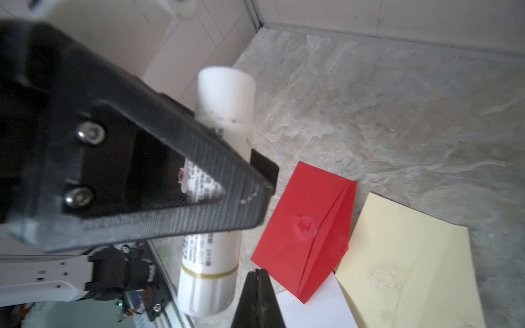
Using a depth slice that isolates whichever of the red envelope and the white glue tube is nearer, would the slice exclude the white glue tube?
No.
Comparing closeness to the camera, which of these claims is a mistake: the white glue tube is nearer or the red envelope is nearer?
The red envelope is nearer.
